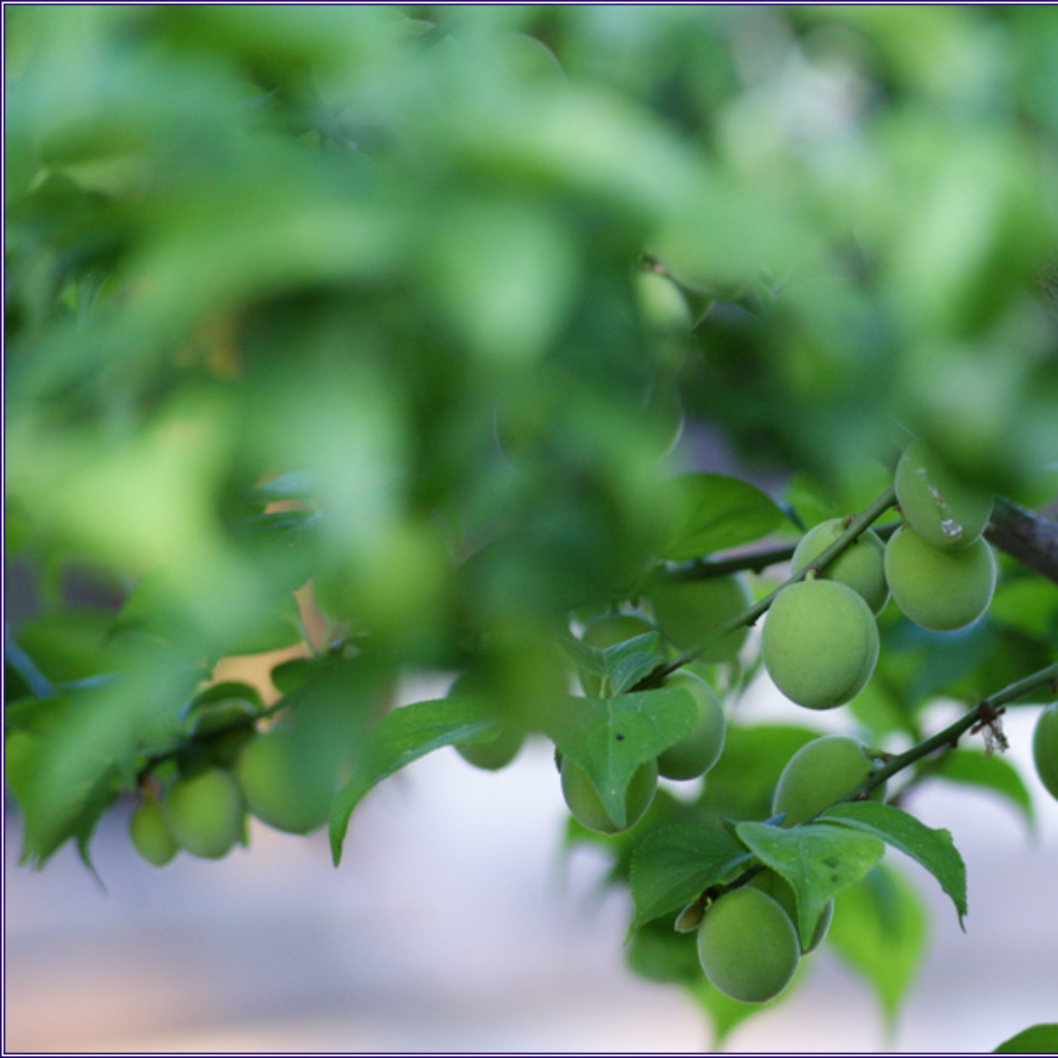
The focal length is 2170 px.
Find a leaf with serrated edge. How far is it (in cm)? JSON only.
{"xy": [409, 748], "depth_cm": 46.4}
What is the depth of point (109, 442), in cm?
30.3
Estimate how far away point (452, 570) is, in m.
0.310
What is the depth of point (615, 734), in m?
0.444
